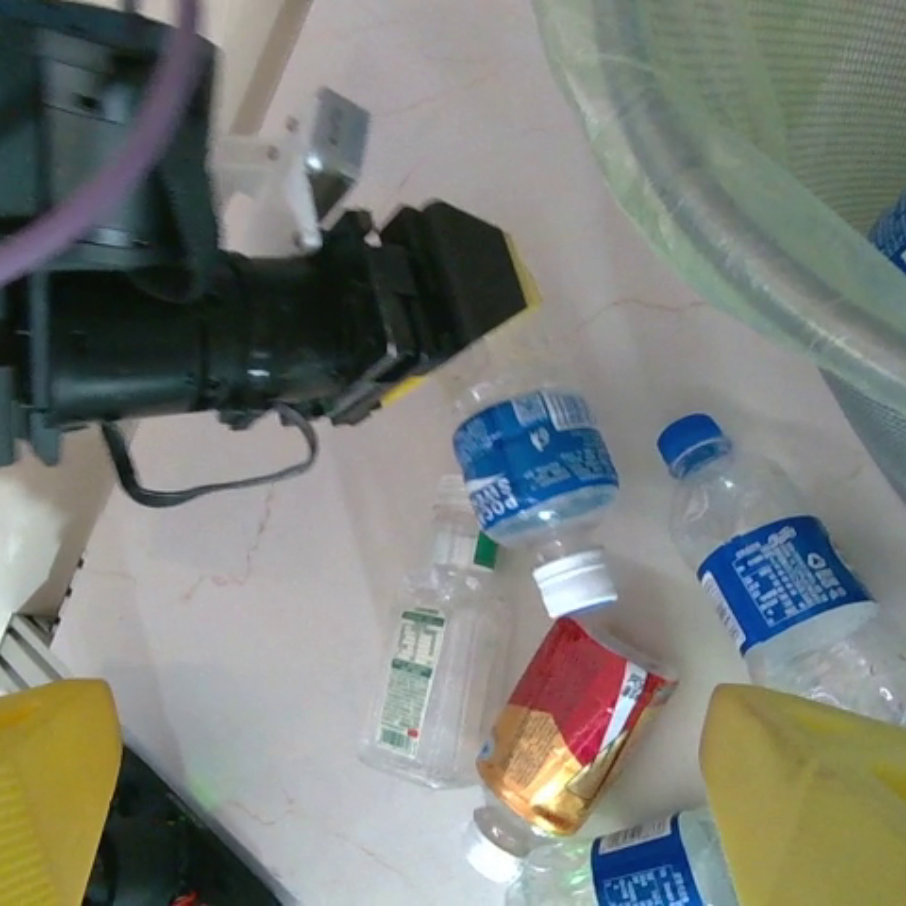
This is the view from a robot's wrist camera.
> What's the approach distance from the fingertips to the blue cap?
Around 248 mm forward.
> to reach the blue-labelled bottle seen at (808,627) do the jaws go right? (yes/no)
Yes
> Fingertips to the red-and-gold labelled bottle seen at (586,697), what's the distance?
roughly 256 mm
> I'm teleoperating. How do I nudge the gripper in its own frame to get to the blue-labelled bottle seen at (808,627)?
Go 153 mm right, 114 mm down and 154 mm forward.
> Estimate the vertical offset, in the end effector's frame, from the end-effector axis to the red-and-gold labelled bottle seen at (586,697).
Shift 170 mm down.
